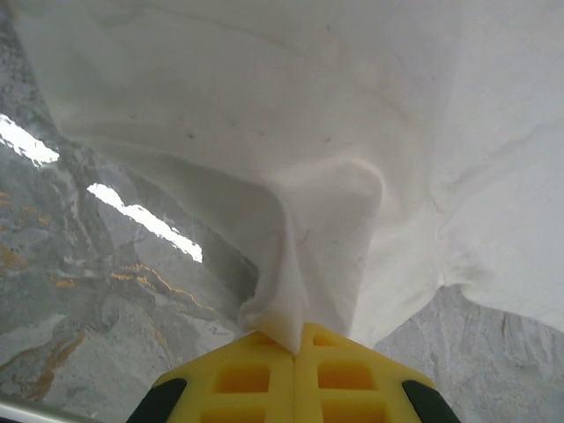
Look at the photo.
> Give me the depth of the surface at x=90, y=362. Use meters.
0.153
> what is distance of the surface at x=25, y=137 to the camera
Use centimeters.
11.1
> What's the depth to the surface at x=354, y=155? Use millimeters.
148
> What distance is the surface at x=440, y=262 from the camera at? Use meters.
0.189
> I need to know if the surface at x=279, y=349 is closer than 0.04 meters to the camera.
no
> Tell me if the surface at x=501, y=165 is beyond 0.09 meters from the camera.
yes
